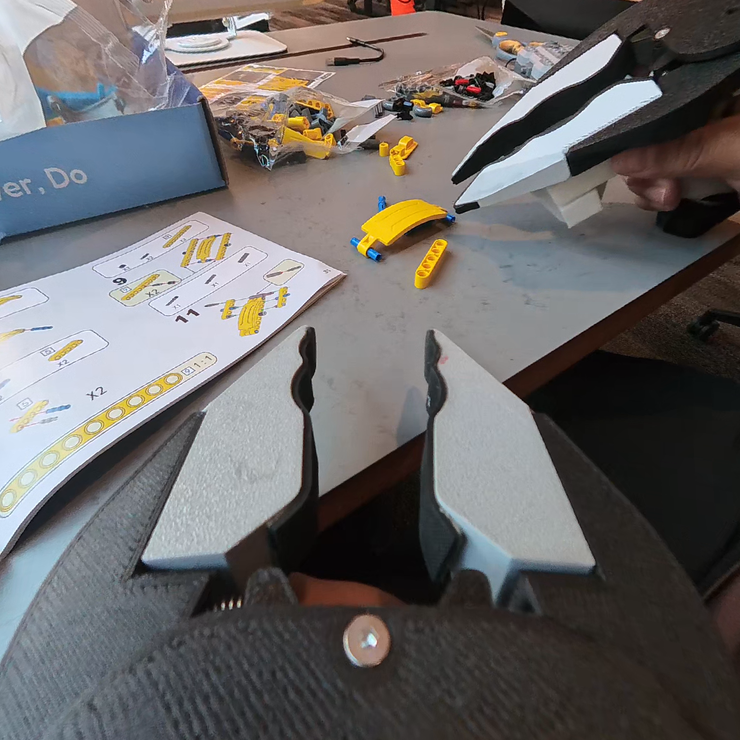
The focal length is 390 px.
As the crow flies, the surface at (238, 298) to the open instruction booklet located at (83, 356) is 7 centimetres.
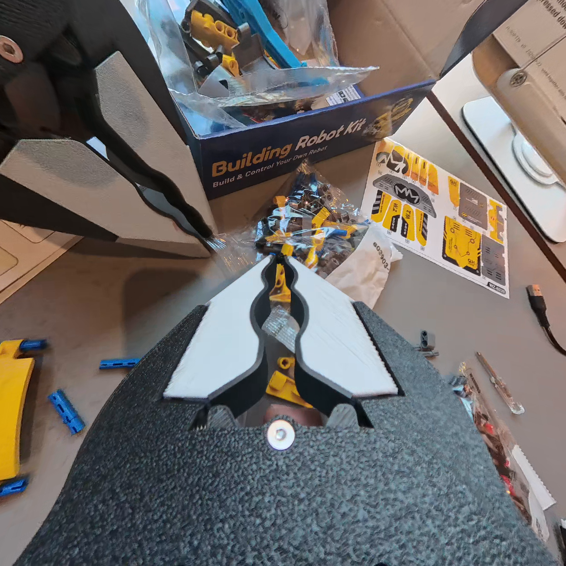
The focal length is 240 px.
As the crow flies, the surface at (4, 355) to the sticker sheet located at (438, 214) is 35 centimetres.
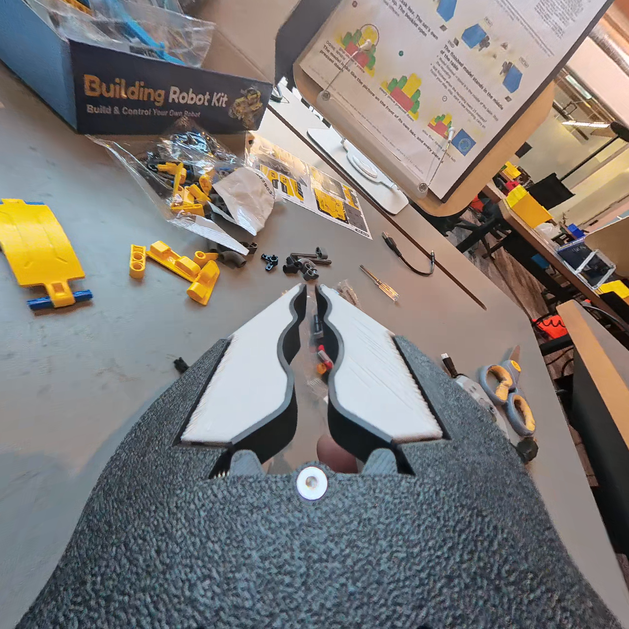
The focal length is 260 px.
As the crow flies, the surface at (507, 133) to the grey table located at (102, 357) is 55 centimetres.
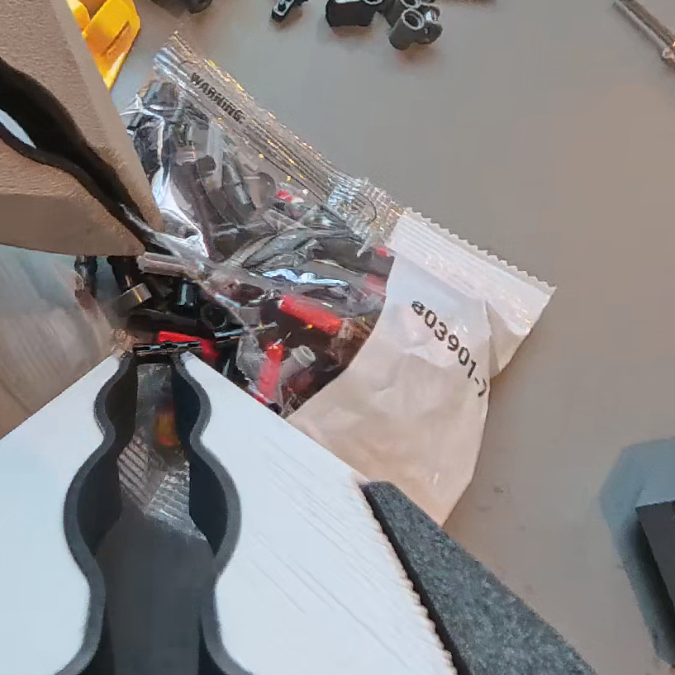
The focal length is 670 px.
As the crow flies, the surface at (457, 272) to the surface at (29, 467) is 14 centimetres.
